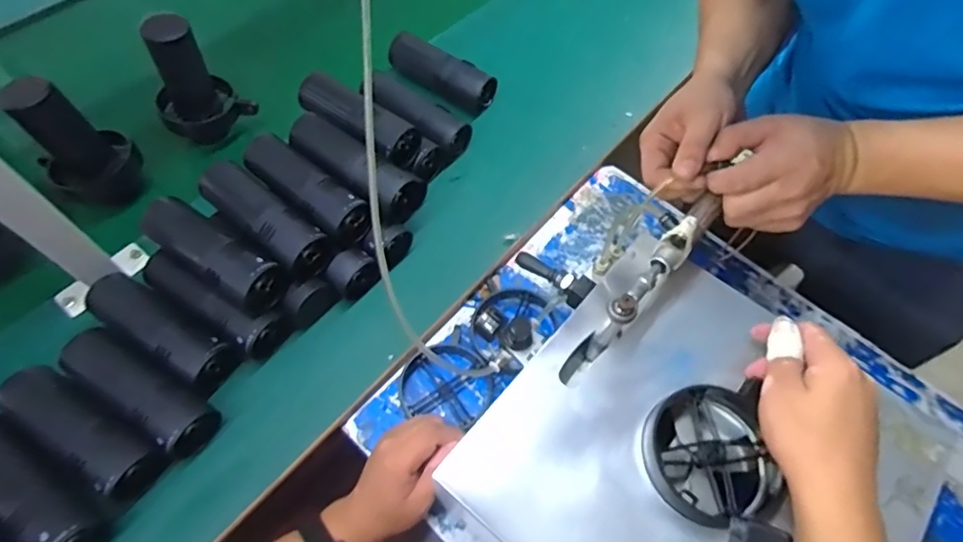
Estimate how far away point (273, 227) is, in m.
0.544
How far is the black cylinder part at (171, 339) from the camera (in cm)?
56.8
